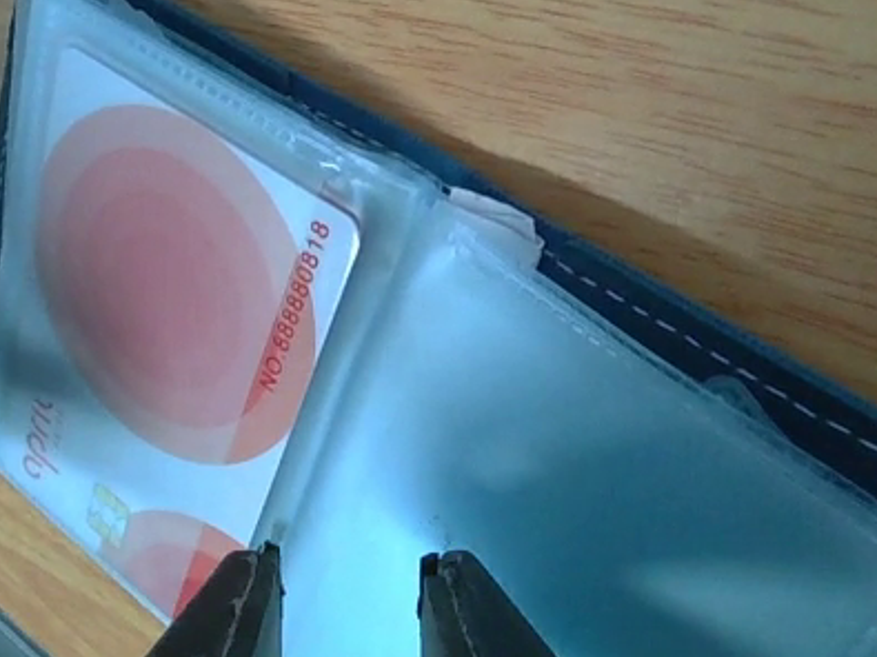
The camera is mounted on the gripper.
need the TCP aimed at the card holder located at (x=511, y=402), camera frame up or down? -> up
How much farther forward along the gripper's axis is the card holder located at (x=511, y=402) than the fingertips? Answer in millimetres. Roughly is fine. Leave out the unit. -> 9
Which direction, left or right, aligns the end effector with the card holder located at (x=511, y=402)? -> right
